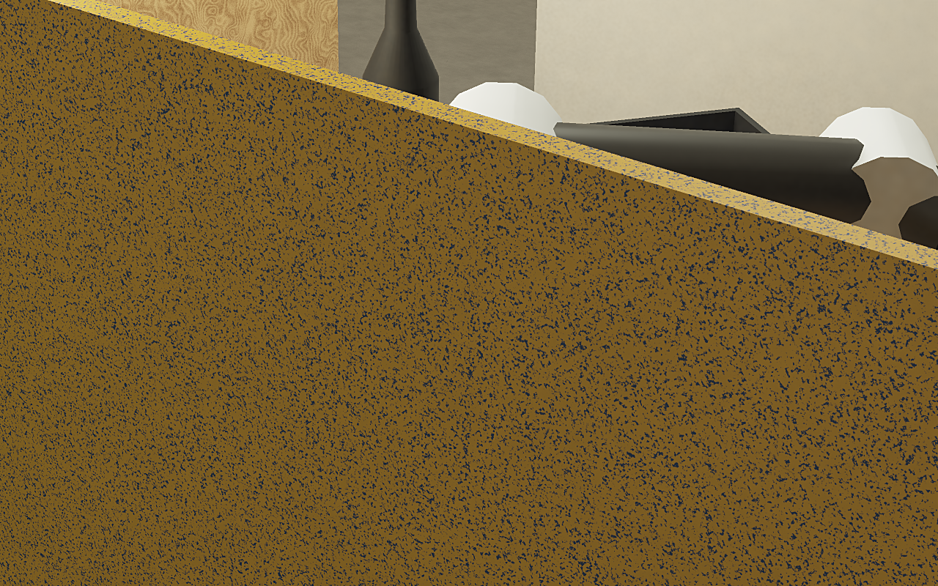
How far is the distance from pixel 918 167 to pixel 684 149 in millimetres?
193

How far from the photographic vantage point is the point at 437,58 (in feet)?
16.255

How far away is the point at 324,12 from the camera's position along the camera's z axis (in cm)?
225.6

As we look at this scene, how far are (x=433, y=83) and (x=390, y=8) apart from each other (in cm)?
8.5

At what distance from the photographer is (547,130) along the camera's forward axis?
1.291 m

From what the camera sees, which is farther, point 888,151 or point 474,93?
point 888,151

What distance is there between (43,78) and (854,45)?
1070 millimetres

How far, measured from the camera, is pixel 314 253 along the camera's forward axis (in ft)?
3.920

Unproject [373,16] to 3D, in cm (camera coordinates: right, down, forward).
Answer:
(-25.7, -74.3, 524.6)

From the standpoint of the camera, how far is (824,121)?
7.076 ft

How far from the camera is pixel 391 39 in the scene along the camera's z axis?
1.896 metres

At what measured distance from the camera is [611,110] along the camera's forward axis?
2.334 meters

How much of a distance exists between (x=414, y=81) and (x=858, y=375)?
98.7 cm

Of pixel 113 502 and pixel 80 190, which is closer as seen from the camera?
pixel 80 190

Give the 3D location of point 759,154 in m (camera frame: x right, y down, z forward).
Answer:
(0.206, -0.098, 1.384)

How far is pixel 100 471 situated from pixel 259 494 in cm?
16.5

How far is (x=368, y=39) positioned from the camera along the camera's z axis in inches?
200.04

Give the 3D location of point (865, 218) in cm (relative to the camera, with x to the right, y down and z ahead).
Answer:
(29.3, -5.5, 144.3)

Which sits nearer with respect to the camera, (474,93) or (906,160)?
(474,93)

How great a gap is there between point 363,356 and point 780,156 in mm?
372

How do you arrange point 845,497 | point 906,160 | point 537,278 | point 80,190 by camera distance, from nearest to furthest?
point 845,497 < point 537,278 < point 80,190 < point 906,160

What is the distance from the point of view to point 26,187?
1352 millimetres

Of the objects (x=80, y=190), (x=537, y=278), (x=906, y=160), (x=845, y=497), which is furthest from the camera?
(x=906, y=160)
